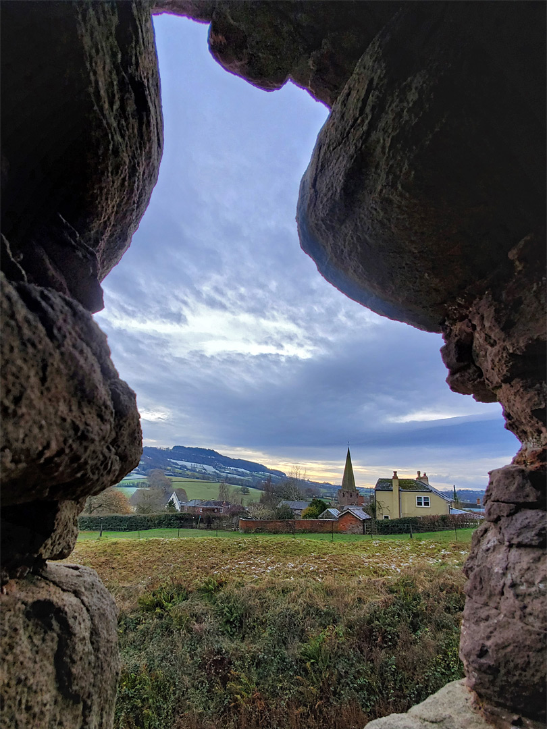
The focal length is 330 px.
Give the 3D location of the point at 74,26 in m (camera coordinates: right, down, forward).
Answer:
(-1.45, -2.46, 2.41)

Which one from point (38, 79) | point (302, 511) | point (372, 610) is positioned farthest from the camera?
point (302, 511)

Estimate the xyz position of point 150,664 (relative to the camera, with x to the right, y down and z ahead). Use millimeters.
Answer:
(-3233, 7875, 8672)

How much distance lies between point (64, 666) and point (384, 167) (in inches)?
209

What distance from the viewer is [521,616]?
11.6ft

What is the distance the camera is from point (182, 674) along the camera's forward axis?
8250 mm

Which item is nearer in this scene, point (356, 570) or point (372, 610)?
point (372, 610)

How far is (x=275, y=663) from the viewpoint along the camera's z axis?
339 inches

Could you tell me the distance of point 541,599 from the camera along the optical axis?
11.1 ft

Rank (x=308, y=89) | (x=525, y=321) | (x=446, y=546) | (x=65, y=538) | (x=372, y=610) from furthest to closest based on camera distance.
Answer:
(x=446, y=546) → (x=372, y=610) → (x=308, y=89) → (x=525, y=321) → (x=65, y=538)

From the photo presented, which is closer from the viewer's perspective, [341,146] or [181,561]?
[341,146]

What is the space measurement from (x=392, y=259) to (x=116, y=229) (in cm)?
343

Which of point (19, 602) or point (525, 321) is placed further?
point (525, 321)

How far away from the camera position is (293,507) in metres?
35.4

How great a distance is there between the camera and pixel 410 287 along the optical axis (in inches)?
183

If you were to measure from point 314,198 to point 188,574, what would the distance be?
1454cm

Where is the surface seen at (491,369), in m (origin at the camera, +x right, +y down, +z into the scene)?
(2.88, 0.07, 4.37)

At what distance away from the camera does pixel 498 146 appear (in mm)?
3295

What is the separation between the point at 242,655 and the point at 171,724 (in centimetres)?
221

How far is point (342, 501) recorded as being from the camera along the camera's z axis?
5119 centimetres

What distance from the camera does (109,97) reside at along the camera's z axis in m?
2.85

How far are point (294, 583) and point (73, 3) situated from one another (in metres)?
14.7

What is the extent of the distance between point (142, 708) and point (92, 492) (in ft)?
27.5
